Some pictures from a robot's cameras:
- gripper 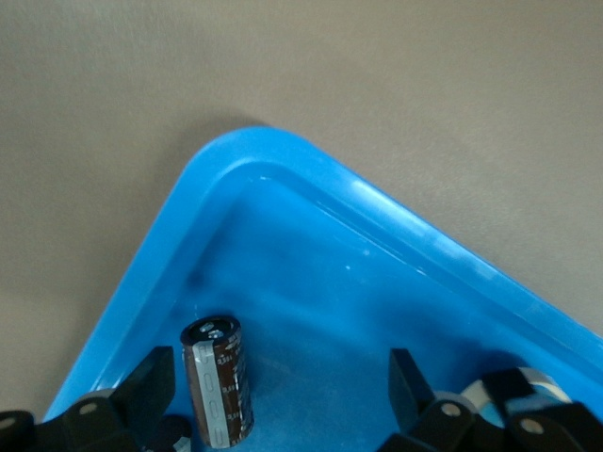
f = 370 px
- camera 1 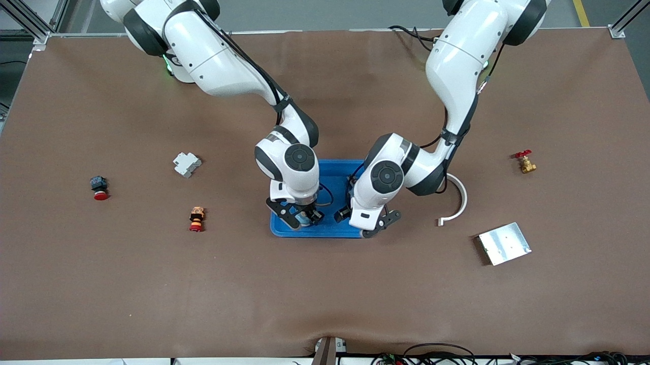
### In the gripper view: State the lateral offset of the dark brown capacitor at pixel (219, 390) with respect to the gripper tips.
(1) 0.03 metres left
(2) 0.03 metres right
1

